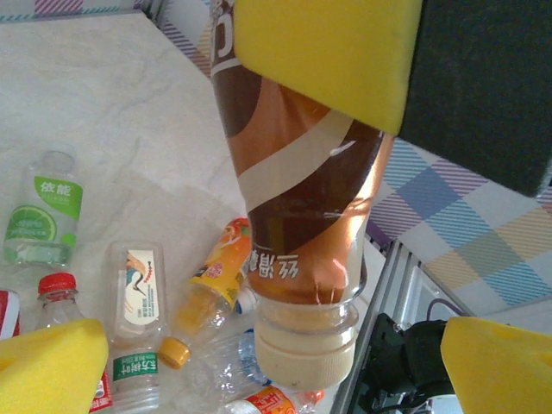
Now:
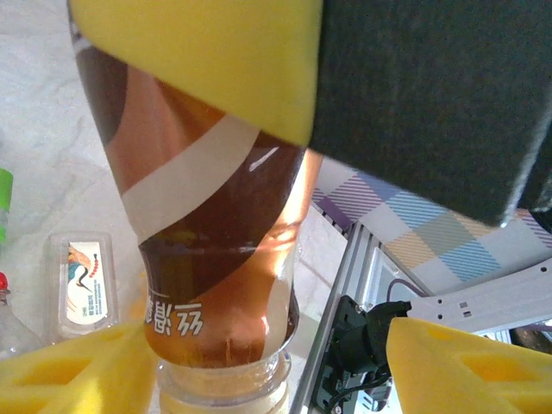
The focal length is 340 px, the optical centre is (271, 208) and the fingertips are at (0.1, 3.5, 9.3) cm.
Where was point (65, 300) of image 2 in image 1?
[123, 302]
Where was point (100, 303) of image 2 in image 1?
[153, 306]
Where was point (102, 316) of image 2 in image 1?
[154, 319]
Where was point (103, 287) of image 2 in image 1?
[155, 292]
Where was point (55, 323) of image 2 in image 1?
[113, 323]
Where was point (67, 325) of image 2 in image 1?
[124, 325]
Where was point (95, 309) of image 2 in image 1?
[148, 311]
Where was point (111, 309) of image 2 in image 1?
[162, 312]
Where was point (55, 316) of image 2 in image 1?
[114, 316]
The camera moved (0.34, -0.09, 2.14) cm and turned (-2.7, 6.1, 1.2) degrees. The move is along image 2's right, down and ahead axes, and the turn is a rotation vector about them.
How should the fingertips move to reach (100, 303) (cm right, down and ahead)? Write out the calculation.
In image 1: (153, 306)
Lens distortion: small
Without the rotation = (153, 306) rotated by (2.7, -6.1, -1.2) degrees = (115, 296)
Disparity in x = 115 - 100 = 15 px
Pixels from centre = 115 - 271 = -156 px
Depth = (focal length * move right - pixels from centre * move ahead) / disparity = (340 * 0.34 - (-156) * 2.14) / 15 = (115.6 - (-333.84)) / 15 = 449.44 / 15 = 30.0 cm
Right of the camera ≈ -15.2 cm
Down from the camera ≈ 8.5 cm
From the fingertips = (right, down, depth) - fingertips = (-15.2, 8.5, 30.0) - (0.1, 3.5, 9.3) = (-15.3, 5.0, 20.7) cm
Between the fingers? no
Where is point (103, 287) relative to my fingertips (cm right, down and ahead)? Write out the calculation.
In image 1: (155, 292)
Lens distortion: small, but the parallax is too slight for a reliable depth
Estimated depth ≈ 30.9 cm
Right of the camera ≈ -15.4 cm
Down from the camera ≈ 7.3 cm
From the fingertips = (right, down, depth) - fingertips = (-15.4, 7.3, 30.9) - (0.1, 3.5, 9.3) = (-15.5, 3.8, 21.6) cm
Between the fingers? no
